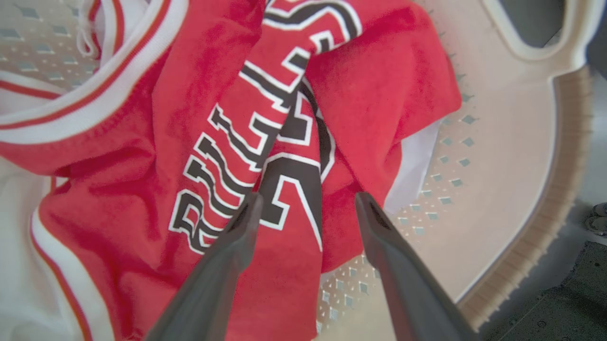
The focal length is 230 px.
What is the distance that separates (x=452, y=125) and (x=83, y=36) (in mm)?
233

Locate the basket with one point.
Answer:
[502,142]

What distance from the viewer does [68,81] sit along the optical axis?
0.14m

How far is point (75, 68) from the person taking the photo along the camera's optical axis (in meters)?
0.14

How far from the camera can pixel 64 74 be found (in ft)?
0.45

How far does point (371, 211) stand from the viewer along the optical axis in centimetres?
9.1

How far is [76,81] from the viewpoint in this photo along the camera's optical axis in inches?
5.73

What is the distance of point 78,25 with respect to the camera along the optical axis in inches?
4.92

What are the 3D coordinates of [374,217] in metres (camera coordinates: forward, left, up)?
(0.089, -0.027, -0.014)

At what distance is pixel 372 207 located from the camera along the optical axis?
93 millimetres

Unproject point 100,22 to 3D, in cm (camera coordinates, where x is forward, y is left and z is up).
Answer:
(13.1, 12.2, 9.5)

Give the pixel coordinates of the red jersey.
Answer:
(199, 109)

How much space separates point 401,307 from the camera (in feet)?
0.21
